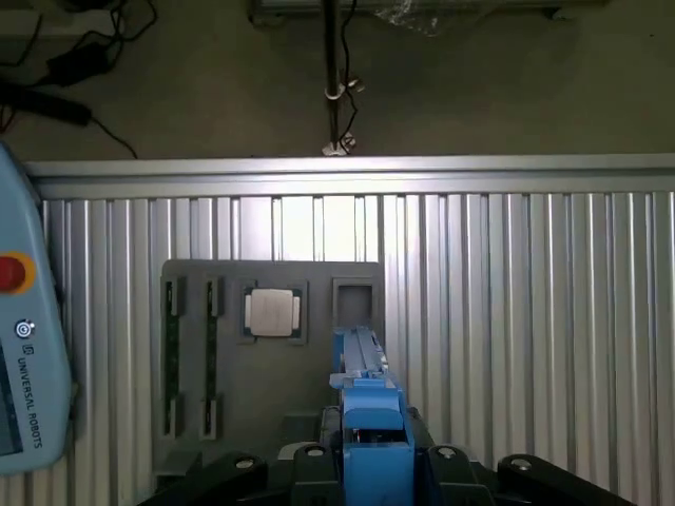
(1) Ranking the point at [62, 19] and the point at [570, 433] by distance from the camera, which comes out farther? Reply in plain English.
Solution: My answer is the point at [62, 19].
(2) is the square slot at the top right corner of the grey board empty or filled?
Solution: the square slot looks empty.
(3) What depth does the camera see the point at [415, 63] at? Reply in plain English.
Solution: 1.23 m.
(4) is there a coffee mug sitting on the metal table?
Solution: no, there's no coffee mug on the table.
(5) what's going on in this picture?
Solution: a blue and black gripper reaches over a grey board holding a cpu-like chip and two green sticks, on a ridged metal table with a universal robots pendant at the left.
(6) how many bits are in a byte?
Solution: eight bits
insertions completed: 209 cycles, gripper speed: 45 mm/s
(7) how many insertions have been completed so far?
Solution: 209 cycles have been completed.
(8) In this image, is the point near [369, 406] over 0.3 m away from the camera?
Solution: no
